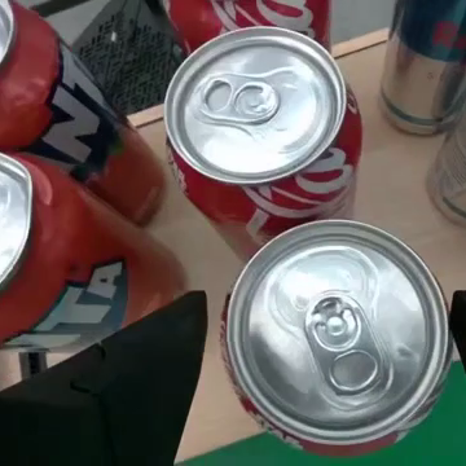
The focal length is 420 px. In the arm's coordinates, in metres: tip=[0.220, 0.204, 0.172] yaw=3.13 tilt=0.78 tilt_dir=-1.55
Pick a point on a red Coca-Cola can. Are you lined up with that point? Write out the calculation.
Red Coca-Cola can: at (335, 329)
Going straight down, the gripper lands at: (329, 311)
Gap right in the image ≈ 0.000 m
Gap up in the image ≈ -0.008 m
Image right, in the arm's axes = (cos(yaw), sin(yaw)) = (cos(3.13), sin(3.13)) = (-1.000, 0.012)
Image up, in the arm's axes = (-sin(yaw), cos(yaw)) = (-0.012, -1.000)
Move = gap right · image right + gap up · image up = 0.000 · (-1.000, 0.012) + (-0.008) · (-0.012, -1.000) = (0.000, 0.008) m
Goal = tip + move = (0.220, 0.204) + (0.000, 0.008) = (0.220, 0.212) m
Length of the move = √(0.000² + 0.008²) = 0.008 m
Lined up (within 0.02 m)? 0.008 < 0.02, so yes
